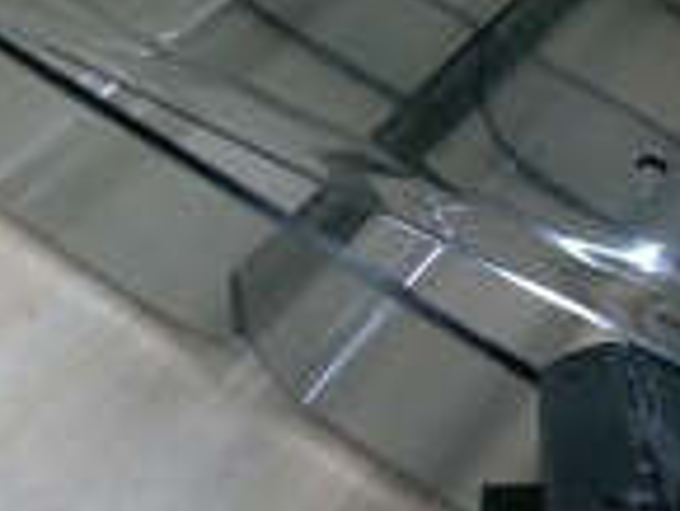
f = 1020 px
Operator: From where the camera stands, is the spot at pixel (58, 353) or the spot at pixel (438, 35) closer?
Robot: spot at pixel (58, 353)
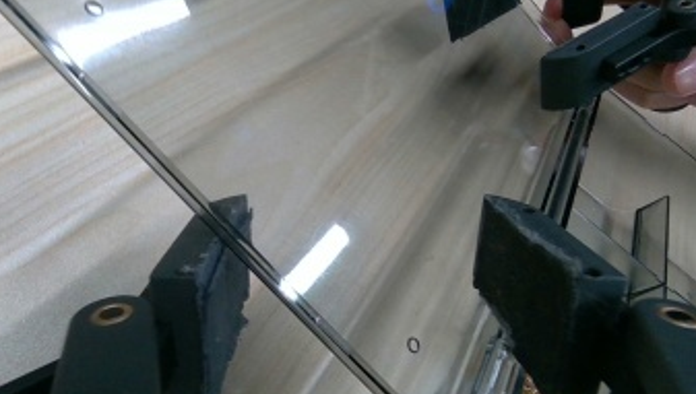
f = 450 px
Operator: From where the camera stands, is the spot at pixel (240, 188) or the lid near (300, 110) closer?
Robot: spot at pixel (240, 188)
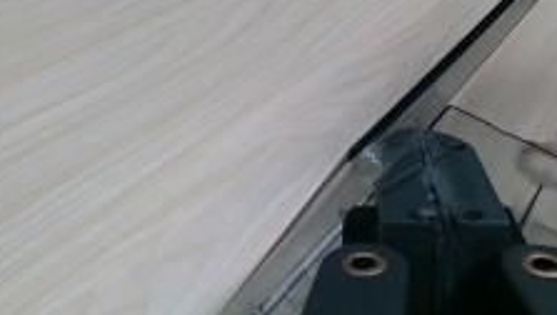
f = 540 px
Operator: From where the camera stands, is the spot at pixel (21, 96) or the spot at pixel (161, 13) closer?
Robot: spot at pixel (21, 96)
